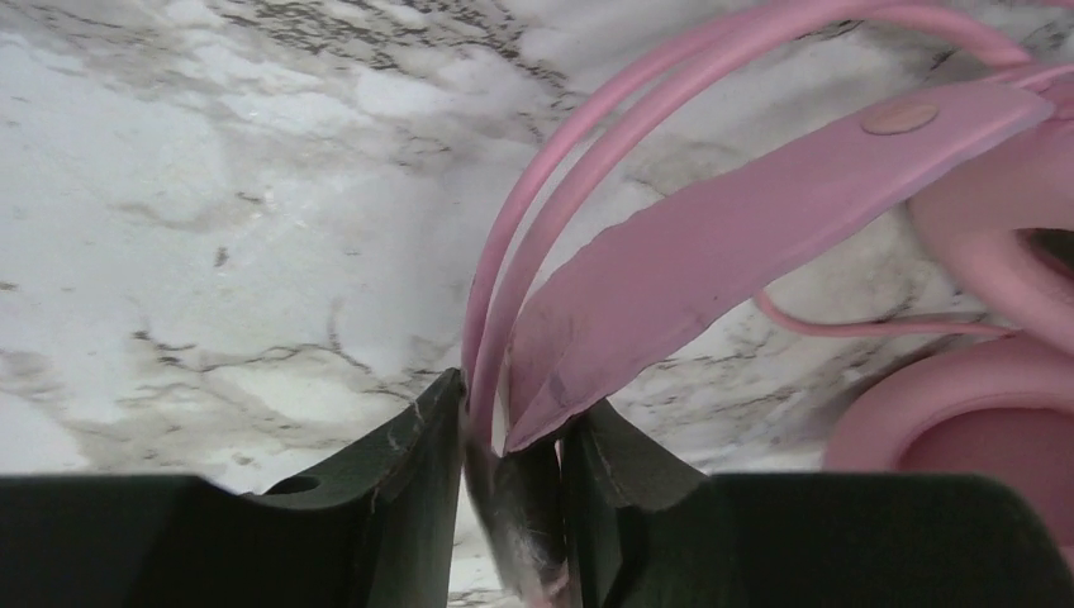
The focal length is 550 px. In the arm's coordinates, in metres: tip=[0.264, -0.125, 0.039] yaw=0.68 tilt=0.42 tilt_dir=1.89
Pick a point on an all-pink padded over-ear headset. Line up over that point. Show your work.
All-pink padded over-ear headset: at (960, 146)
Going straight down, the gripper lands at: (515, 379)
Error right in the image ~ 0.065 m
Error up in the image ~ 0.069 m
Image right, in the arm's axes = (cos(yaw), sin(yaw)) = (cos(0.68), sin(0.68)) = (0.778, 0.629)
Image up, in the arm's axes = (-sin(yaw), cos(yaw)) = (-0.629, 0.778)
Move = error right * image right + error up * image up = 0.065 * (0.778, 0.629) + 0.069 * (-0.629, 0.778) = (0.007, 0.095) m
Target = tip + move = (0.264, -0.125) + (0.007, 0.095) = (0.271, -0.030) m
Length of the move = sqrt(0.007**2 + 0.095**2) = 0.095 m
Already lined up (within 0.02 m)? 0.095 >= 0.02, so no
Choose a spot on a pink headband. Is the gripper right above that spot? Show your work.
Pink headband: at (676, 265)
Going straight down, the gripper lands at: (515, 379)
Error right in the image ~ 0.027 m
Error up in the image ~ 0.046 m
Image right, in the arm's axes = (cos(yaw), sin(yaw)) = (cos(0.68), sin(0.68)) = (0.778, 0.629)
Image up, in the arm's axes = (-sin(yaw), cos(yaw)) = (-0.629, 0.778)
Move = error right * image right + error up * image up = 0.027 * (0.778, 0.629) + 0.046 * (-0.629, 0.778) = (-0.008, 0.053) m
Target = tip + move = (0.264, -0.125) + (-0.008, 0.053) = (0.256, -0.072) m
Length of the move = sqrt((-0.008)**2 + 0.053**2) = 0.054 m
Lined up (within 0.02 m)? 0.054 >= 0.02, so no
